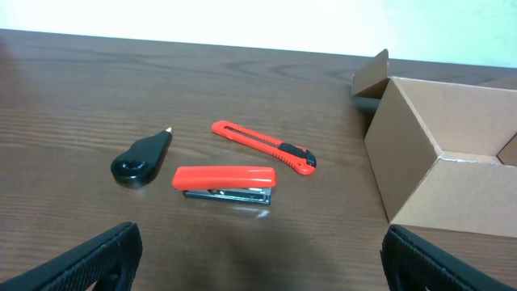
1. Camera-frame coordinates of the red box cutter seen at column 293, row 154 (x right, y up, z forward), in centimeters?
(4.0, -1.0, 32.0)
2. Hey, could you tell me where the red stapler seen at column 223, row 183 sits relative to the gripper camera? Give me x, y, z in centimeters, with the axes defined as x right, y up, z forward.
(-3.7, -3.6, 25.7)
